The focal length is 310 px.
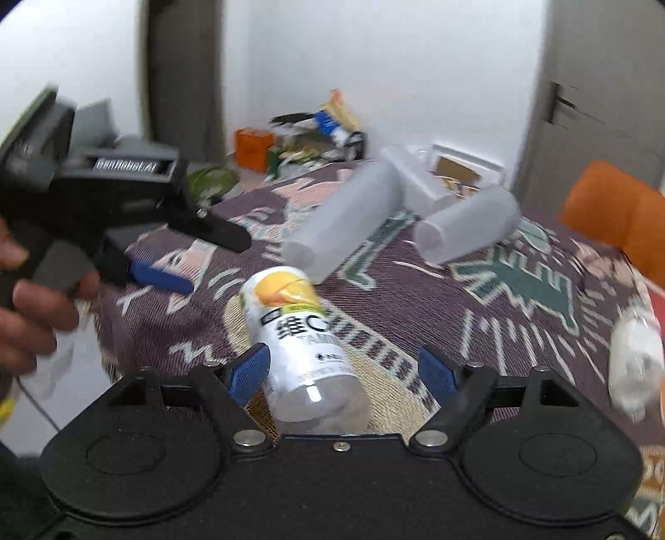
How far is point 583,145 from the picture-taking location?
1101 millimetres

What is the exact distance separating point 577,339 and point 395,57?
5.698 ft

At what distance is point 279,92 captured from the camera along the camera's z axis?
1.818 m

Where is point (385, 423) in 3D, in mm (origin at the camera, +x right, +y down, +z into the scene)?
(31, 99, 195)

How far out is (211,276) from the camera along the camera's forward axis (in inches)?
11.66

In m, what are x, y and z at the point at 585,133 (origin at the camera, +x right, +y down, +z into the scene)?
(1.249, -0.748, 1.068)

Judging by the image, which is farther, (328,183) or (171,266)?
(328,183)

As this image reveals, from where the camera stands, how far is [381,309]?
0.285 metres

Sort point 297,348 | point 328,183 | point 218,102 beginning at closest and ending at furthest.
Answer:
point 297,348 → point 328,183 → point 218,102

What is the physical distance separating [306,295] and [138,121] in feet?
6.542

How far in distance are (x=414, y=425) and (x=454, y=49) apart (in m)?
1.771

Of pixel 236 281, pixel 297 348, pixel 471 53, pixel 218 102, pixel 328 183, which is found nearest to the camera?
pixel 297 348

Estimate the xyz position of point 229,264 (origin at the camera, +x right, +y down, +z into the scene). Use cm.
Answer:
(-11.8, -1.6, 31.4)

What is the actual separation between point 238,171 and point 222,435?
2.373 meters

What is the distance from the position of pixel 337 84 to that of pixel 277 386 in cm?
192.7

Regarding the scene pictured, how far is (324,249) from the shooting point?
30.0 cm

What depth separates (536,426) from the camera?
54 mm

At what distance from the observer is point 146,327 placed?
0.244 m

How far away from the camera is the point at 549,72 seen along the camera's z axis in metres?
1.033

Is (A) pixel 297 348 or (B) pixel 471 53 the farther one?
(B) pixel 471 53

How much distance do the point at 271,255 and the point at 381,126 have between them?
158.4 cm

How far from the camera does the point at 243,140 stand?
2.068 meters
